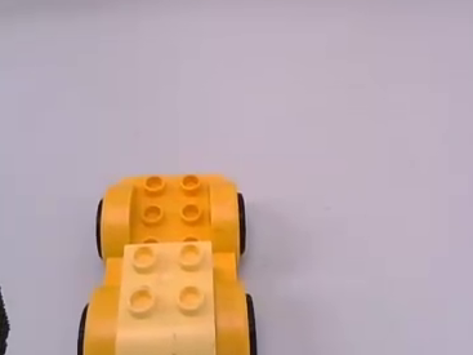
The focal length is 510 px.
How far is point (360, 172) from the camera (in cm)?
26.3
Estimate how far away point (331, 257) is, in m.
0.23
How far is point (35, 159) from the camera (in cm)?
26.2
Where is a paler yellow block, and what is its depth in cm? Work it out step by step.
Location: (166, 328)
Endpoints: (92, 296), (243, 287)
Apparent span = sqrt((243 - 92)**2 + (296 - 287)**2) = 151 px
Physical span ~ 5.3 cm
Depth = focal length * physical span / apparent span = 510 * 5.3 / 151 = 17.9 cm
